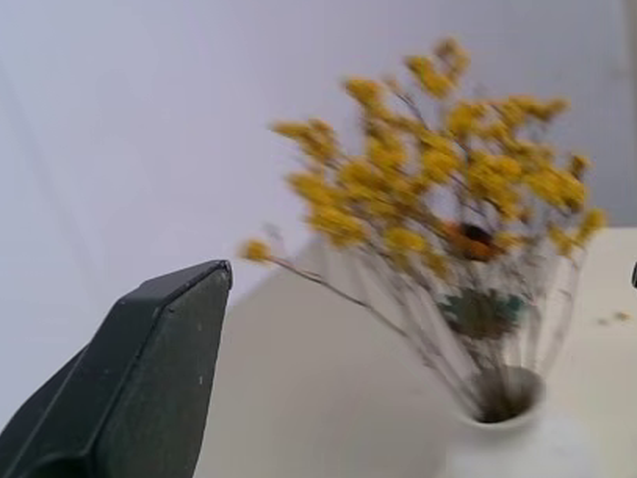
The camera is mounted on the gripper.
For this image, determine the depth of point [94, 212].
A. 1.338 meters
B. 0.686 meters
B
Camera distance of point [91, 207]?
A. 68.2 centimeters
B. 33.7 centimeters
A
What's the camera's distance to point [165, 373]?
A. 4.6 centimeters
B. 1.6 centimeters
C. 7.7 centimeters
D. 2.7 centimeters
C
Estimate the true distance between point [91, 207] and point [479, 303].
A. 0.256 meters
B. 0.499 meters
B
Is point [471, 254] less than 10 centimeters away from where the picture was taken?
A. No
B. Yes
A
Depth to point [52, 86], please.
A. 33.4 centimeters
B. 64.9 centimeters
B
